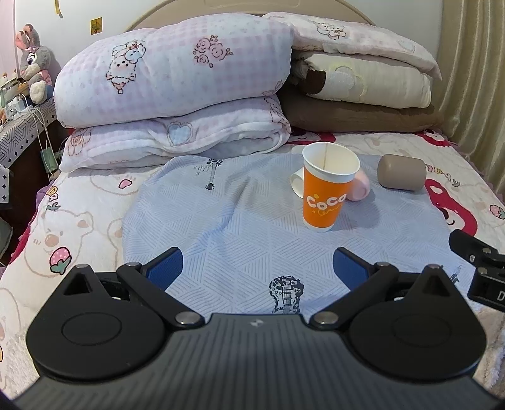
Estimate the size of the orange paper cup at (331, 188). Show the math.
Actual size ≈ 14.2 cm
Endpoints: (331, 142), (332, 227)
Apparent size = √((332 - 331)² + (227 - 142)²) = 85 px
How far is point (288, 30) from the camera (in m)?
0.44
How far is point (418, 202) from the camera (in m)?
0.44
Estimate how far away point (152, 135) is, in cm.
53.4
